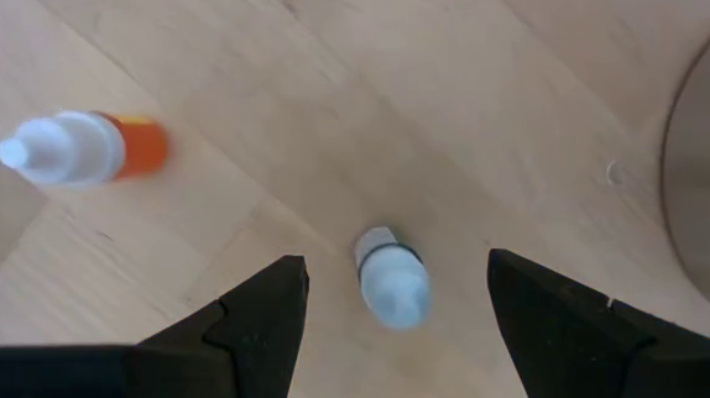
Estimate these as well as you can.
Input: Always grabbing the leftmost remaining item in view, which of the small food coloring bottle at x=391, y=278 or the orange bottle at x=77, y=147 gets picked second?
[1] the small food coloring bottle
[2] the orange bottle
Output: [1] the small food coloring bottle
Input: After a 180-degree roll of the camera about its lens axis, is the small food coloring bottle at x=391, y=278 pictured to the right or left of the orange bottle at x=77, y=147?
[1] left
[2] right
Output: [1] left
